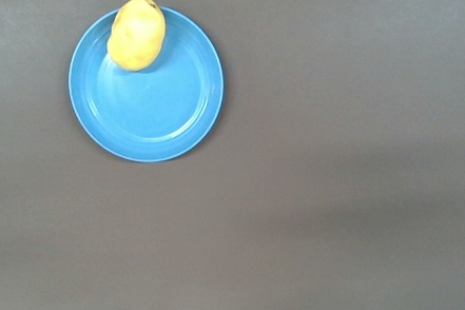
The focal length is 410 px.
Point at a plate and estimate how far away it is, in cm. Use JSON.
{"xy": [148, 115], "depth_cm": 55.0}
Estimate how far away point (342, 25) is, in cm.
52.6
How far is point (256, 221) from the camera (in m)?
0.593
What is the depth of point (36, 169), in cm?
57.7
